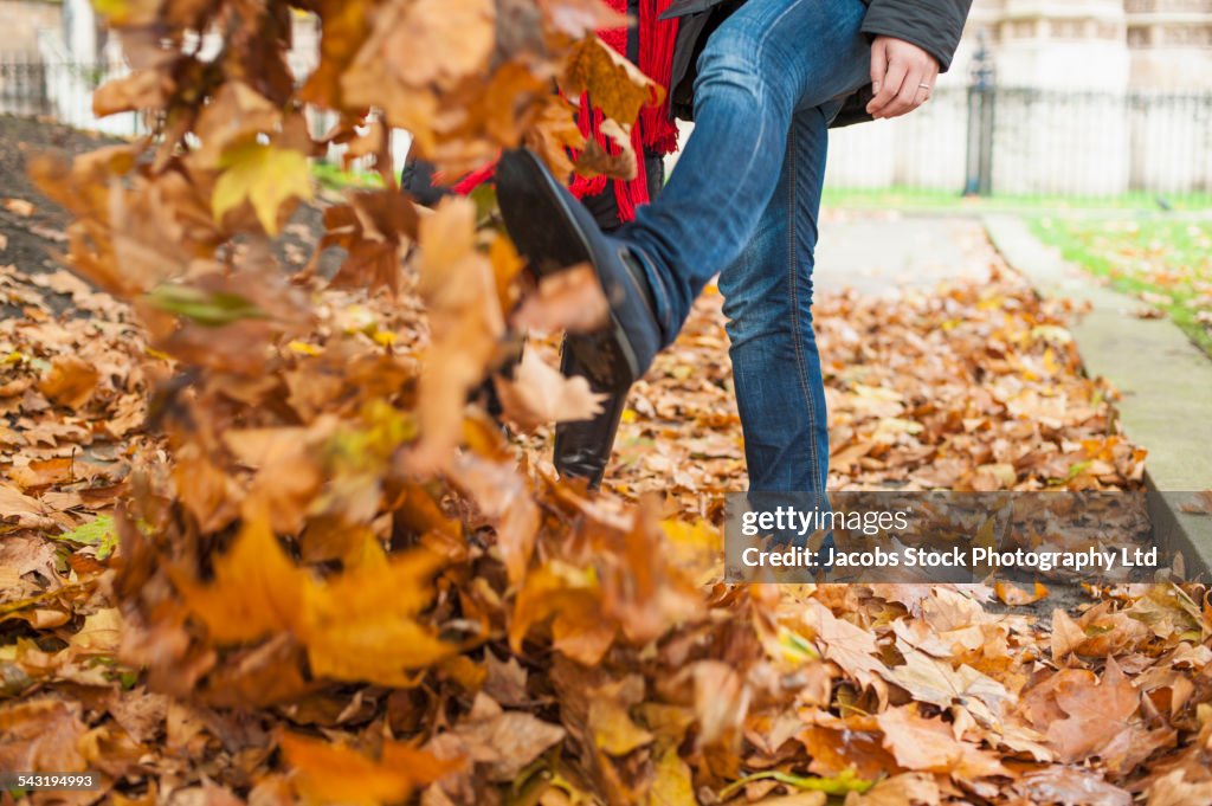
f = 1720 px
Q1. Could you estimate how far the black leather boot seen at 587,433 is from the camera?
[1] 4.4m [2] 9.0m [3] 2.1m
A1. 3

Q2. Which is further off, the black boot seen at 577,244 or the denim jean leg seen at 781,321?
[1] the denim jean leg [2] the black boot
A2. 1

